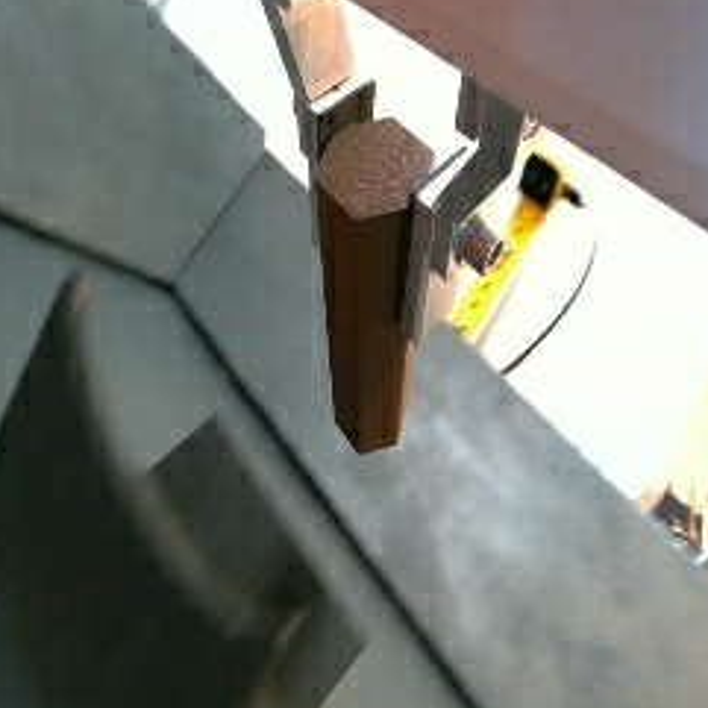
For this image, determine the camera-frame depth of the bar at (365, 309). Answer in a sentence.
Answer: The depth of the bar at (365, 309) is 13.7 cm.
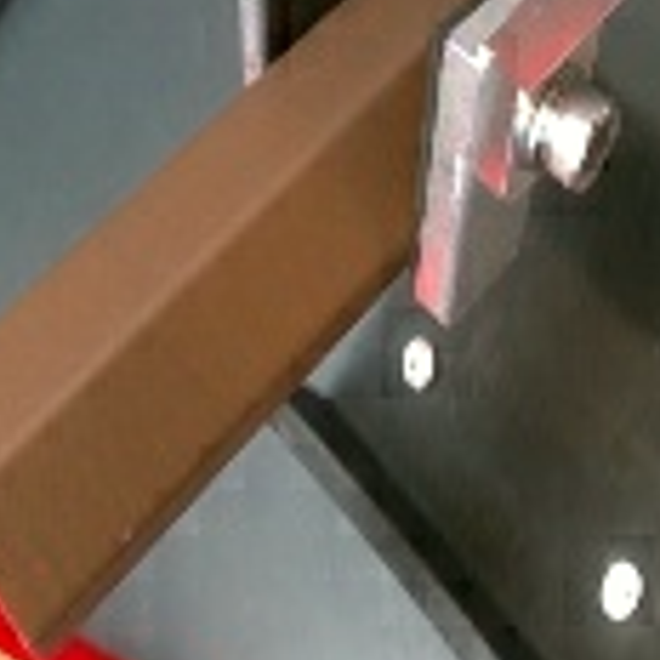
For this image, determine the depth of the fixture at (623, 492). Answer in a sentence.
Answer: The depth of the fixture at (623, 492) is 24.4 cm.
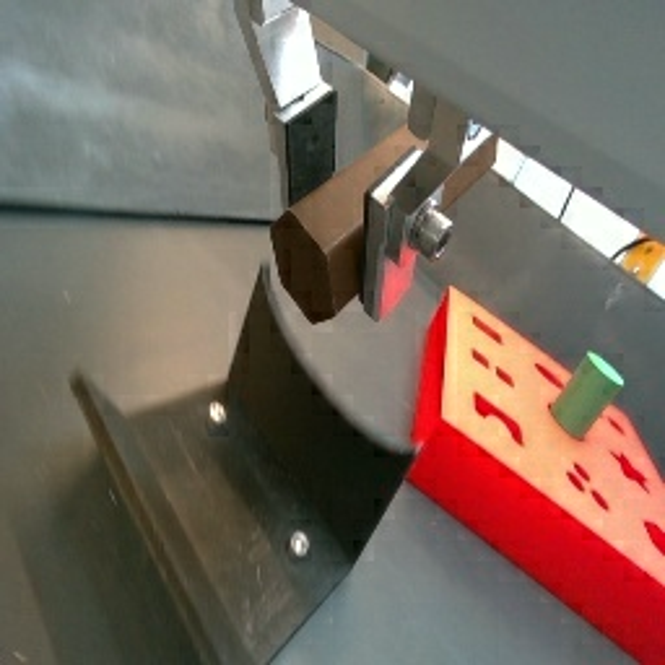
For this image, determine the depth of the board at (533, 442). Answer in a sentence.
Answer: The depth of the board at (533, 442) is 30.8 cm.
